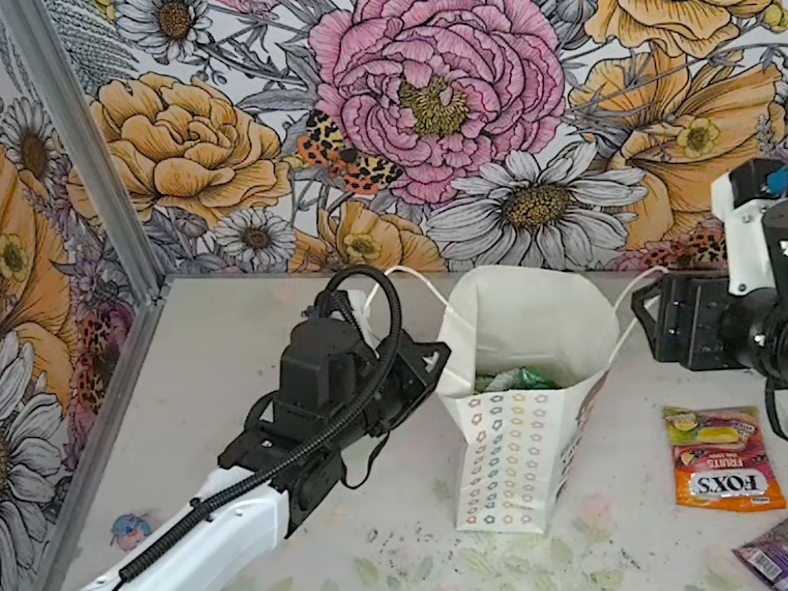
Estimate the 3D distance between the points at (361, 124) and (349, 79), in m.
0.068
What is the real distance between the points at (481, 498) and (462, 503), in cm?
2.3
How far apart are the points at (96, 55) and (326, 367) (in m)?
0.651
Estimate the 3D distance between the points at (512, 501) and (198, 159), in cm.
67.1
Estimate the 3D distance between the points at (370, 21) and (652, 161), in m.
0.441
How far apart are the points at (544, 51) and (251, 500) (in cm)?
69.8
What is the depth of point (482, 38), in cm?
97.2
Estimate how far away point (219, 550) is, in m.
0.525
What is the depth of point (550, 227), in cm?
120.4
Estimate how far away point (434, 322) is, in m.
0.822
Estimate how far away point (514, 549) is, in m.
0.943
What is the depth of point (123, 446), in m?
1.039
